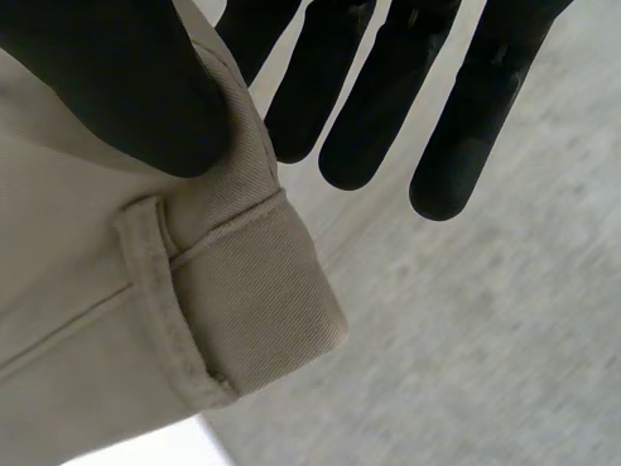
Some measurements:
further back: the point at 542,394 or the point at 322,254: the point at 322,254
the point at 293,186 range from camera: 741 mm
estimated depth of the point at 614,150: 615 mm
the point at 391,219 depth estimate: 686 mm
